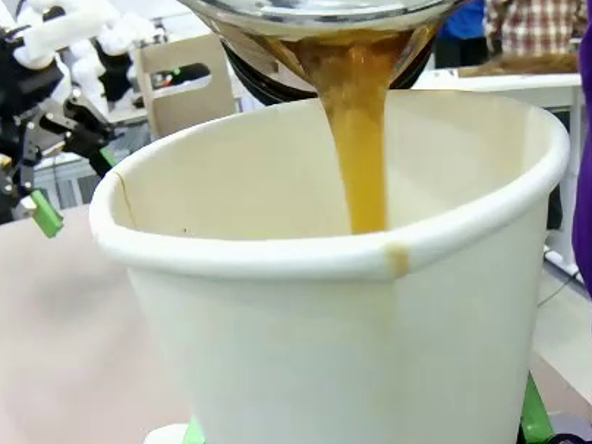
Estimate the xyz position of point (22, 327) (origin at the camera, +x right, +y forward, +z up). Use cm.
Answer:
(-26.5, 46.3, -9.9)

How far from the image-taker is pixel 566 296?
1948 mm

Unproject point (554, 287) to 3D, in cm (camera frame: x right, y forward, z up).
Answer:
(107.4, 203.4, -27.2)

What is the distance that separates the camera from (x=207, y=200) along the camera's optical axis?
12.4 centimetres

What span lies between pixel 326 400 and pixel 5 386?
1.304 feet

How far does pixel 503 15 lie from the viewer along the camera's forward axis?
2.214 metres

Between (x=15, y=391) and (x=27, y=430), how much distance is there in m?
0.057

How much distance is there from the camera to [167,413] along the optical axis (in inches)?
12.73

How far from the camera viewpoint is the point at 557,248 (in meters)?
2.294

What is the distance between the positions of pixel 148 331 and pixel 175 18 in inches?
234.82

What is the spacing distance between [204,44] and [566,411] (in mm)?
445

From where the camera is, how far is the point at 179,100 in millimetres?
507

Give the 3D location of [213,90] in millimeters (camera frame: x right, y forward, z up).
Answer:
(-83, 517, 131)

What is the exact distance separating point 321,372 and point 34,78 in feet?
1.361

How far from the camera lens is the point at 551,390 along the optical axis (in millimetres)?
280

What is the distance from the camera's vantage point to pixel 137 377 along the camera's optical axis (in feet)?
1.200

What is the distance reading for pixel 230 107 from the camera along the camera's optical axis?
53.1cm

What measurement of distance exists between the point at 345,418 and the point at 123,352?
1.206ft
